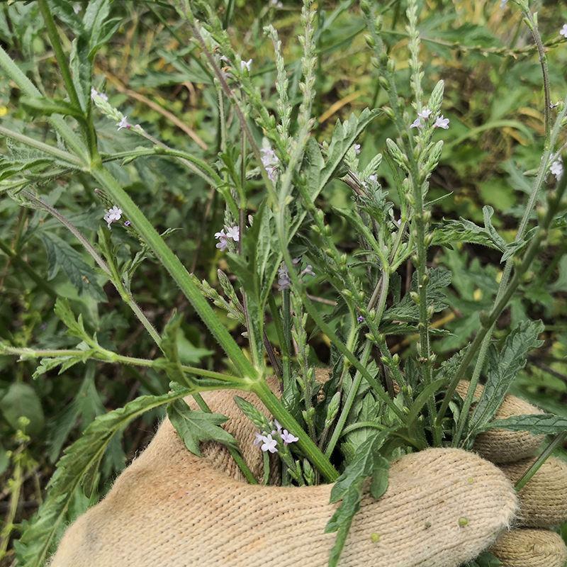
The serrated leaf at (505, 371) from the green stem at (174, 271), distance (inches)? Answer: 4.7 in
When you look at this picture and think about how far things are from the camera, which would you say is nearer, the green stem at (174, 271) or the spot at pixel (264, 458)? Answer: The green stem at (174, 271)
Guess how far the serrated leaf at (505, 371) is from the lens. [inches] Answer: 12.0 in
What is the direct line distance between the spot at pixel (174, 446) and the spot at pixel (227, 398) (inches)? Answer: 1.2 in
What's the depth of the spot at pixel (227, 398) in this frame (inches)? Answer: 13.3 in
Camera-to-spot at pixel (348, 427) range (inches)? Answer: 11.6 in
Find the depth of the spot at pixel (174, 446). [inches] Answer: 12.4 in
